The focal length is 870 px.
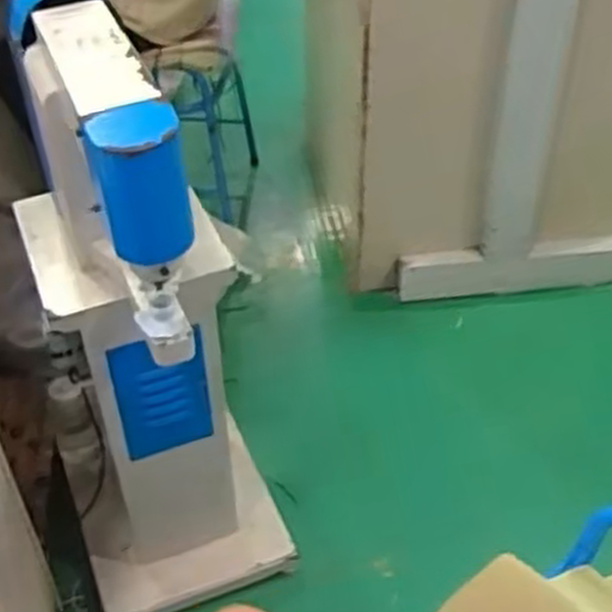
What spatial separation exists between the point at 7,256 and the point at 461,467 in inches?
43.91

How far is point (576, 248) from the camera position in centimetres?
216.6

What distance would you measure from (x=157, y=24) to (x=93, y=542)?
3.781 feet

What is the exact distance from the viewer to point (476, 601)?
94.9 centimetres

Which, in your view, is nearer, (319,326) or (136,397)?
(136,397)

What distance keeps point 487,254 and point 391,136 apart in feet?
1.209

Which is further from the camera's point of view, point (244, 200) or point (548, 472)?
point (244, 200)

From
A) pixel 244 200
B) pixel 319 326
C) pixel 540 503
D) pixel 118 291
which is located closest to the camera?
pixel 118 291

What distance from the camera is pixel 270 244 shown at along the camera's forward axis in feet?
7.930

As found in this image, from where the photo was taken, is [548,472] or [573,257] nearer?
[548,472]

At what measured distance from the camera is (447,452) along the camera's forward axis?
5.892 feet

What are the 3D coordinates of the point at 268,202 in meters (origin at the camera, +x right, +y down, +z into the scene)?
(-0.107, -0.289, 2.444)

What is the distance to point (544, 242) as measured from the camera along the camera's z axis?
215.5 centimetres

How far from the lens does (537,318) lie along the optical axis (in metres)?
2.121

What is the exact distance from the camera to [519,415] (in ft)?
6.096

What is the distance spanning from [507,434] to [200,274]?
879 millimetres

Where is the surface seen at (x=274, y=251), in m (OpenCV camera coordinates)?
(-0.089, -0.150, 2.409)

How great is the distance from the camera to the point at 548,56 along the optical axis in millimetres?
1817

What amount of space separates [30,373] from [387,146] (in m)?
0.936

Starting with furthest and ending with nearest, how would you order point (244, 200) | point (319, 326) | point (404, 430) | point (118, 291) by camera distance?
point (244, 200), point (319, 326), point (404, 430), point (118, 291)

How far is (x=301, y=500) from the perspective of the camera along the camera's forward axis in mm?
1721

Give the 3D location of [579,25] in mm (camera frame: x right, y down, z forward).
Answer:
(542, -559, 1778)

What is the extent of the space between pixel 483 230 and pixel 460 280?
13.6 centimetres
